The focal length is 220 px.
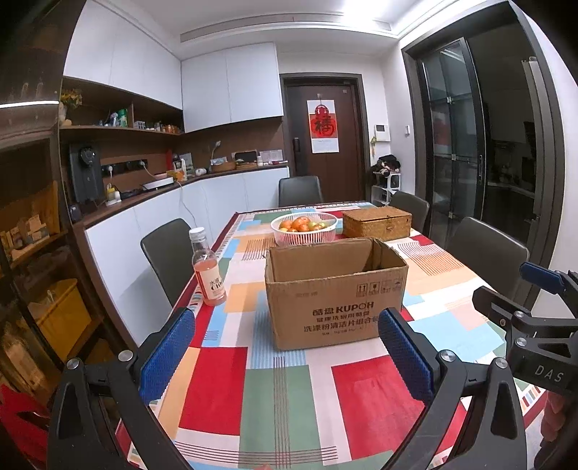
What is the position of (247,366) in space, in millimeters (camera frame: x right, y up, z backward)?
(-69, -214, -353)

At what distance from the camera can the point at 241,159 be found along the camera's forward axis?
2.24 meters

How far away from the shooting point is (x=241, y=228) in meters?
1.09

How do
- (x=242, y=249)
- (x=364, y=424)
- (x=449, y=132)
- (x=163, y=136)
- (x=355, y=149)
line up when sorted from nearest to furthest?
(x=364, y=424) → (x=242, y=249) → (x=449, y=132) → (x=163, y=136) → (x=355, y=149)

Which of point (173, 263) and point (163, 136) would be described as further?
point (163, 136)

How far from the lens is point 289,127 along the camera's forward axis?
2.35m

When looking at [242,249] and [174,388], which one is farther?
[242,249]

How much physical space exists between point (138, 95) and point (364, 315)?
5.960ft

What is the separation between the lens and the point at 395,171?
2141 mm

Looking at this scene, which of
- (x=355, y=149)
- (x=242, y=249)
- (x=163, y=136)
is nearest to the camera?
(x=242, y=249)

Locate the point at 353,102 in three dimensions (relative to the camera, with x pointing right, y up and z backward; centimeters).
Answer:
(81.4, 176.1, -222.5)

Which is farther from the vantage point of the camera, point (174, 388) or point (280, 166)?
point (280, 166)

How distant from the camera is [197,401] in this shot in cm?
27.7

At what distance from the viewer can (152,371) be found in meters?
0.07

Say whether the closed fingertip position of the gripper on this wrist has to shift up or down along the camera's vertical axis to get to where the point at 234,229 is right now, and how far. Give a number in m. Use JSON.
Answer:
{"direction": "up", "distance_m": 0.117}

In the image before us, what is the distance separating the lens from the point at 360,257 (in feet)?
1.52

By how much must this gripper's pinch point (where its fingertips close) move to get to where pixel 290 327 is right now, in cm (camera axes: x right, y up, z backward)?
(0.7, -9.8, -21.9)

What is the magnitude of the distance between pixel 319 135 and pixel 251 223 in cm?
182.0

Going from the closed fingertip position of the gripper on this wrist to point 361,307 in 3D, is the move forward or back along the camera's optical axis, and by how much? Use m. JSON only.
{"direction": "forward", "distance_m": 0.209}

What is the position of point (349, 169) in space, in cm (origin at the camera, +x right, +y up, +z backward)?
(78.5, 95.2, -257.4)

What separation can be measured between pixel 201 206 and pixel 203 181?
0.895 ft

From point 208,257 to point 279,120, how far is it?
2156mm

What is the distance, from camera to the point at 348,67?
191.5 centimetres

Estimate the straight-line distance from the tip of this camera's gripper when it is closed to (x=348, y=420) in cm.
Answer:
25.3

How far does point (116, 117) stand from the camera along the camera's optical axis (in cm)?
100.5

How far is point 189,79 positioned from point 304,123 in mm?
1420

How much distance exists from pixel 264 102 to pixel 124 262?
1830mm
